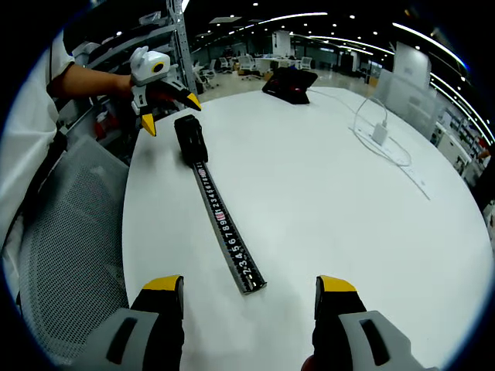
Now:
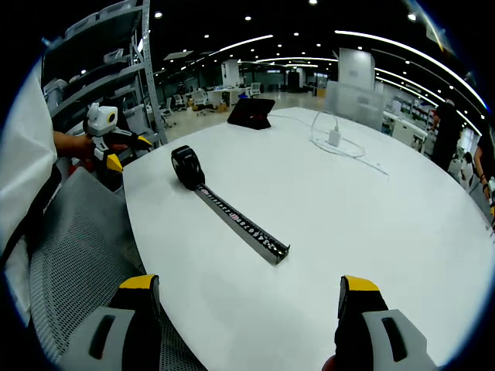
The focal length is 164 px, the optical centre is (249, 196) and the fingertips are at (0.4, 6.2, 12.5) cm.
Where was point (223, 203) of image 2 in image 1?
[215, 193]
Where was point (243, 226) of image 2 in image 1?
[224, 233]
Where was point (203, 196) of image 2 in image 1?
[198, 179]
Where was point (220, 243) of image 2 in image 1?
[196, 245]
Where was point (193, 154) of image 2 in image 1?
[197, 126]
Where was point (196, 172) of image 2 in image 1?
[196, 148]
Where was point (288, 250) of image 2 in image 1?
[265, 286]
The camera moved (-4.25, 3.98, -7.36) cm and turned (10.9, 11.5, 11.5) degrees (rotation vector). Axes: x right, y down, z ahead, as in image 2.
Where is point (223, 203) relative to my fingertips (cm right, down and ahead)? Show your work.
Same point in image 1: (215, 193)
Lens distortion: small
Without the rotation = (215, 193) rotated by (-10.9, -11.5, -11.5) degrees = (181, 236)
Shift in x = 181 - 223 = -42 px
Pixels from centre = 181 - 249 = -68 px
Depth = (focal length × move right - pixels from centre × move ahead) / shift = (164 × (-4.25) - (-68) × (-7.36)) / (-42) = (-697 - 500.48) / (-42) = -1197.48 / (-42) = 28.5 cm
Right of the camera = (x - centre x) × depth / focal length = (223 - 249) × 28.5 / 164 = -4.5 cm
Down from the camera = (y - centre y) × depth / focal length = (203 - 196) × 28.5 / 164 = 1.2 cm
From the fingertips = (right, down, depth) - fingertips = (-4.5, 1.2, 28.5) - (0.4, 6.2, 12.5) = (-4.9, -5.0, 16.0) cm
Between the fingers? no
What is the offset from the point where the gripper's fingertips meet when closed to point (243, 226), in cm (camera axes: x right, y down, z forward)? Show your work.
Same point in image 1: (224, 233)
Lens distortion: small
Without the rotation = (224, 233) rotated by (-10.9, -11.5, -11.5) degrees = (198, 279)
Shift in y = 279 - 226 = 53 px
Pixels from centre = 279 - 196 = 83 px
Depth = (focal length × move down - pixels from centre × move ahead) / shift = (164 × 3.98 - 83 × (-7.36)) / 53 = (652.72 - (-610.88)) / 53 = 1263.6 / 53 = 23.8 cm
Right of the camera = (x - centre x) × depth / focal length = (243 - 249) × 23.8 / 164 = -0.9 cm
Down from the camera = (y - centre y) × depth / focal length = (226 - 196) × 23.8 / 164 = 4.4 cm
From the fingertips = (right, down, depth) - fingertips = (-0.9, 4.4, 23.8) - (0.4, 6.2, 12.5) = (-1.3, -1.8, 11.3) cm
Between the fingers? no
